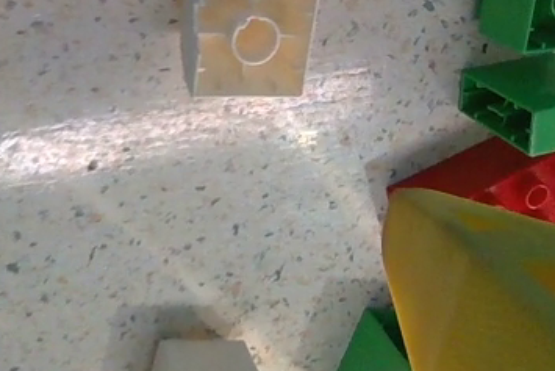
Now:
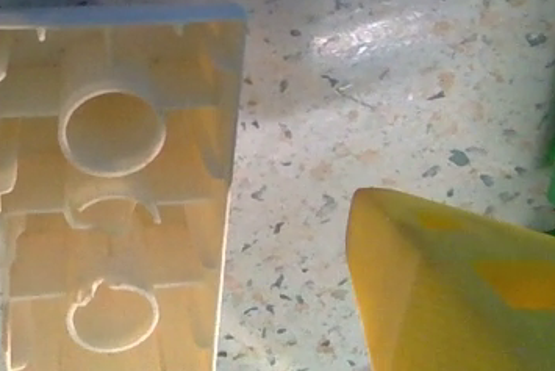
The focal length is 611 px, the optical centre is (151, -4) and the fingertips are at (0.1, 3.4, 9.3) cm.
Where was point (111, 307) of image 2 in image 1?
[255, 33]
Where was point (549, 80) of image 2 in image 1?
out of view
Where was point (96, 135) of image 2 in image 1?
out of view
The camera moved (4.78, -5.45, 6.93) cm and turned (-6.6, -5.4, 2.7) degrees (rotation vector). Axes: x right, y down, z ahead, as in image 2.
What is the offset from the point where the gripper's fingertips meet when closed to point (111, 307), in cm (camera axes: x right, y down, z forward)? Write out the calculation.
Match in image 1: (255, 33)
Lens distortion: small
Corrected for the turn = (255, 33) rotated by (6.6, 5.4, -2.7) degrees = (315, -44)
Parallax in y = -44 - 307 = -351 px
Pixels from centre = -44 - (-4) = -40 px
Depth = (focal length · move down - pixels from centre · move ahead) / parallax = (611 · (-5.45) - (-40) · 6.93) / (-351) = (-3329.95 - (-277.2)) / (-351) = -3052.75 / (-351) = 8.7 cm
Right of the camera = (x - centre x) · depth / focal length = (111 - 151) · 8.7 / 611 = -0.6 cm
Down from the camera = (y - centre y) · depth / focal length = (307 - (-4)) · 8.7 / 611 = 4.4 cm
Offset = (right, down, depth) - fingertips = (-0.6, 4.4, 8.7) - (0.1, 3.4, 9.3) = (-0.7, 1.0, -0.6) cm
Between the fingers? yes
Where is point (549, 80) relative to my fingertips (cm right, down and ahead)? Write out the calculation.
Match in image 1: out of view, so can't triangulate
Depth by eye ≈ 11.2 cm
Right of the camera = (x - centre x) · depth / focal length = (549 - 151) · 11.2 / 611 = 7.3 cm
Down from the camera = (y - centre y) · depth / focal length = (80 - (-4)) · 11.2 / 611 = 1.5 cm
Offset = (right, down, depth) - fingertips = (7.3, 1.5, 11.2) - (0.1, 3.4, 9.3) = (7.2, -1.9, 1.9) cm
Between the fingers? no
